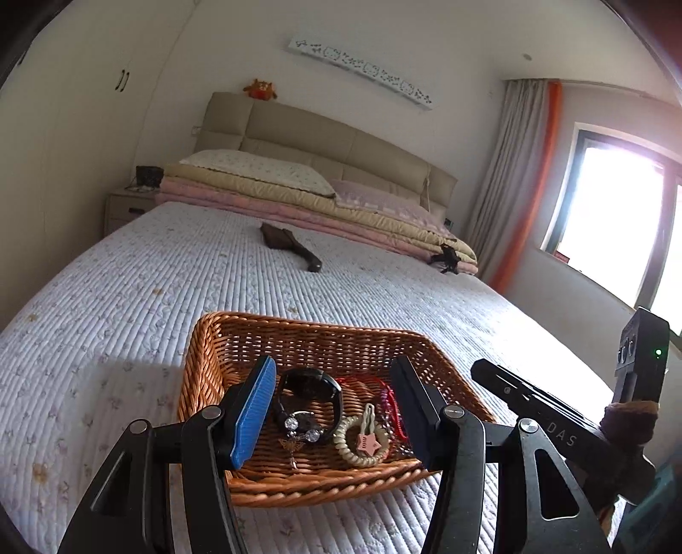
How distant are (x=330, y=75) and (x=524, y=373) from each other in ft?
6.427

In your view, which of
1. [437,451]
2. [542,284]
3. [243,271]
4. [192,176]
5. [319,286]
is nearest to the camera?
[437,451]

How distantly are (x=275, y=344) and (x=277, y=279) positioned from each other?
10.48 inches

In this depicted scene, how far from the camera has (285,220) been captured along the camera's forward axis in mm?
1035

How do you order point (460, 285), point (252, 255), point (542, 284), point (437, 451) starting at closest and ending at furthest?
point (437, 451), point (252, 255), point (460, 285), point (542, 284)

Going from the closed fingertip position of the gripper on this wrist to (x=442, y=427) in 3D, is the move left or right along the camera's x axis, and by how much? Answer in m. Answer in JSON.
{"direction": "right", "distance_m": 0.035}

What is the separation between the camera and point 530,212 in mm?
1589

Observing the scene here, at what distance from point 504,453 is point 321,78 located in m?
1.997

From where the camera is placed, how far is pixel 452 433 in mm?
68

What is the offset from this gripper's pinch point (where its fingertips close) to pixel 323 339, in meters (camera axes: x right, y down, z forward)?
(-0.013, 0.018, 0.162)

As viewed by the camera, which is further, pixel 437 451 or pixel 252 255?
pixel 252 255

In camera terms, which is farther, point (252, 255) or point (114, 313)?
point (252, 255)

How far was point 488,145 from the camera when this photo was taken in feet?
6.148

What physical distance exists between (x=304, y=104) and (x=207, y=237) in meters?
1.387

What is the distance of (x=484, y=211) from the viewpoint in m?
2.010

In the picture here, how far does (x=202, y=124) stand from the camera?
1240 millimetres

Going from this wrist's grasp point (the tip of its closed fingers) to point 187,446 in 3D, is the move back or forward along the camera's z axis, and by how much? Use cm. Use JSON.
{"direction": "back", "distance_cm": 7.3}

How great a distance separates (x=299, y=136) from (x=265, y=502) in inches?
66.50

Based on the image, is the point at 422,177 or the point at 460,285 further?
the point at 422,177

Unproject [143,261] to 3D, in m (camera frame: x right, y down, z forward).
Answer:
(-0.359, -0.057, 0.394)

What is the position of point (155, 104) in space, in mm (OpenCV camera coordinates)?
(-1211, -1259, 1111)

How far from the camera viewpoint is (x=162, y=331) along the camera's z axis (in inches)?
10.70

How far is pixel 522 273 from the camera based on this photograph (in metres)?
1.694

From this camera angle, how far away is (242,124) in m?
1.278

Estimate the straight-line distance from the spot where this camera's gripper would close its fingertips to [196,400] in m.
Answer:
0.103

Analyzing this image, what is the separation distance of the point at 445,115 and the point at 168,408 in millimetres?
2387

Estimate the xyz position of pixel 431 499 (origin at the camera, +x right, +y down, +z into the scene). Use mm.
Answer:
(92, 199, 182)
